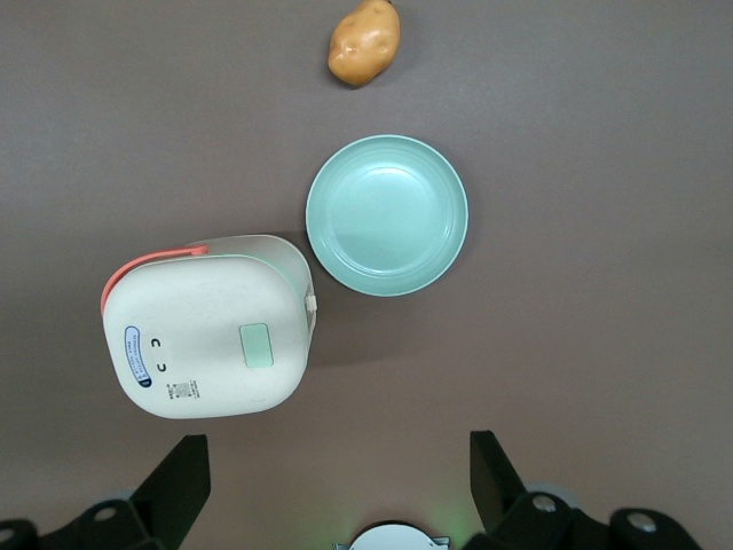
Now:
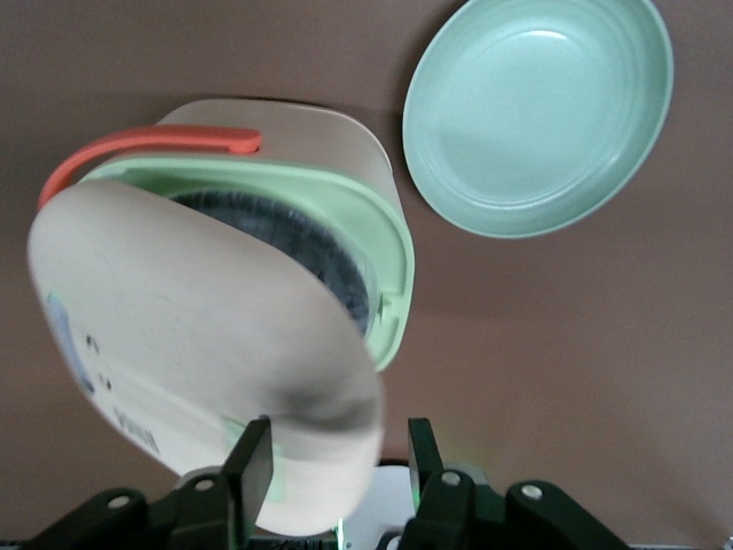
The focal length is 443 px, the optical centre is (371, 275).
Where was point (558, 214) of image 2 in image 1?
[429, 274]
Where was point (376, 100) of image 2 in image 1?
[294, 225]
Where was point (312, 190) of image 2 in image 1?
[229, 263]
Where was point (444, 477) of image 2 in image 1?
on the gripper
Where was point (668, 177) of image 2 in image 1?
[499, 237]
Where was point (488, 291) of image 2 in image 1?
[408, 342]
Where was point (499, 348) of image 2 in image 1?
[435, 390]
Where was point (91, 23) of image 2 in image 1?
[134, 215]
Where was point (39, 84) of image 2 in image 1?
[106, 252]
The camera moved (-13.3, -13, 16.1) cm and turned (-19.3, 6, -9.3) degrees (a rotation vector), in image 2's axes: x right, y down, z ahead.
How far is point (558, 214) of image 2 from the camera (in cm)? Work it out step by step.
In image 1: (429, 274)
Lens distortion: small
With the camera's turn undone = (429, 274) rotated by (19.3, -6, 9.3) degrees = (396, 126)
Disparity in x = 396 - 558 = -162 px
Pixels from centre = 396 - 371 = 25 px
Depth = (focal length * move right - pixels from centre * move ahead) / disparity = (443 * (-13.3) - 25 * 16.1) / (-162) = (-5891.9 - 402.5) / (-162) = -6294.4 / (-162) = 38.9 cm
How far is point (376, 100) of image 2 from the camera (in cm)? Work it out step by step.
In image 1: (294, 225)
Lens distortion: small
With the camera's turn undone = (294, 225) rotated by (19.3, -6, 9.3) degrees = (257, 40)
Disparity in x = 257 - 376 = -119 px
Pixels from centre = 257 - 371 = -114 px
Depth = (focal length * move right - pixels from centre * move ahead) / disparity = (443 * (-13.3) - (-114) * 16.1) / (-119) = (-5891.9 - (-1835.4)) / (-119) = -4056.5 / (-119) = 34.1 cm
